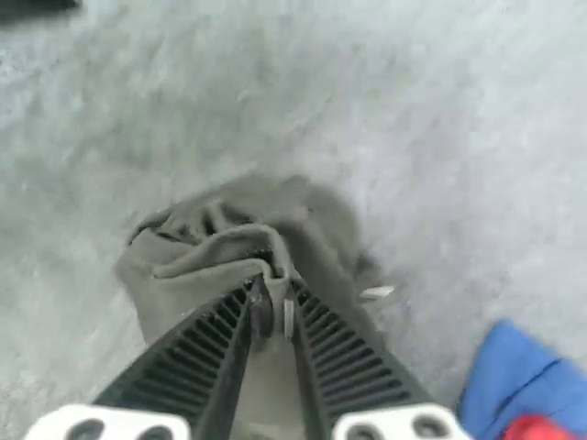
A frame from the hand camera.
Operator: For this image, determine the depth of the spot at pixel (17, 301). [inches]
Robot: approximately 7.9 inches
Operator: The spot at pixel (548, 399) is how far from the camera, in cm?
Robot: approximately 25.2 centimetres
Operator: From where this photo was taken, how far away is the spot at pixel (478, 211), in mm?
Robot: approximately 269 millimetres
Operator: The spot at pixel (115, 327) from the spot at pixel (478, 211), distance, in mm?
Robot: approximately 226 millimetres
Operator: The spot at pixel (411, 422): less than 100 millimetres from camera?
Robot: yes
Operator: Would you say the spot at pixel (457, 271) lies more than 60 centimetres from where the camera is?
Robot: no
